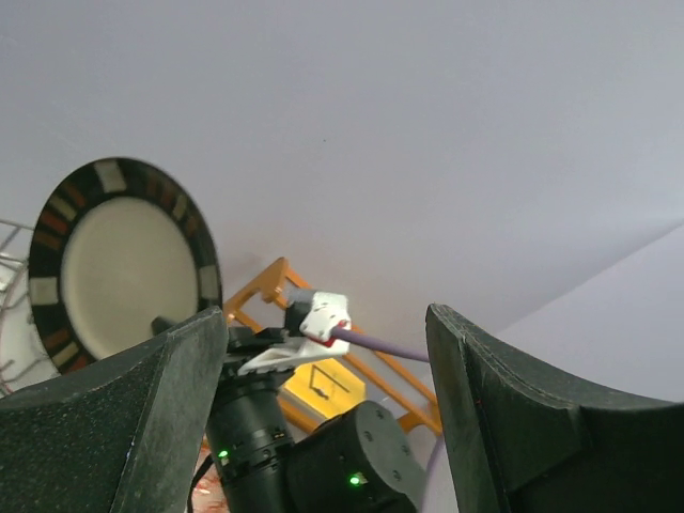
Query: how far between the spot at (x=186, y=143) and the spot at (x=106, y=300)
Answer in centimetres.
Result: 29.9 cm
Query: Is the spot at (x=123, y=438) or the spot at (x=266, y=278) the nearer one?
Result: The spot at (x=123, y=438)
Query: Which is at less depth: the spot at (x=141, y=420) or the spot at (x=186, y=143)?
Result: The spot at (x=141, y=420)
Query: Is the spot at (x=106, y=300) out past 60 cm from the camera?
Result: No
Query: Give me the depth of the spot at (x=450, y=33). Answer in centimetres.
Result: 55.3 cm
